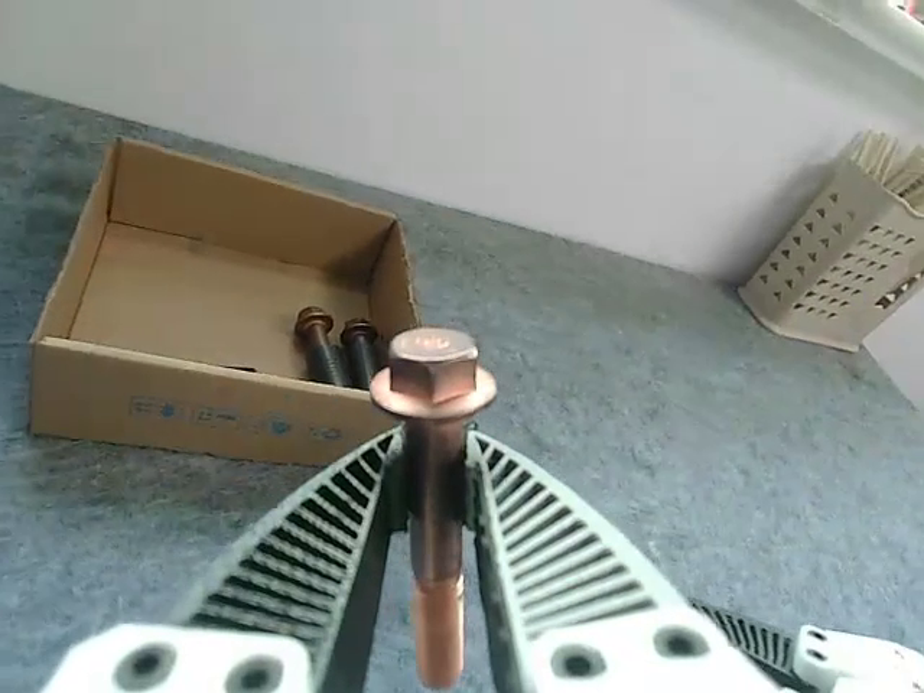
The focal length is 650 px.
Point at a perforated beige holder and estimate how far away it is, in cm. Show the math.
Pixel: (848, 263)
Endpoints: (791, 337), (901, 200)
Apparent span = sqrt((901 - 791)**2 + (337 - 200)**2) = 176 px
Physical span ~ 15.2 cm
Distance from the camera = focal length * physical span / apparent span = 650 * 15.2 / 176 = 56.1 cm
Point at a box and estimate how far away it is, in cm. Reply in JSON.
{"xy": [194, 263], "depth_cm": 35.3}
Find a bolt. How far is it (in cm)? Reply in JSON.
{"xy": [312, 324], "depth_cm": 34.9}
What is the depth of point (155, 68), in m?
0.407
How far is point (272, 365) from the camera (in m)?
0.326
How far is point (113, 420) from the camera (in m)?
0.251
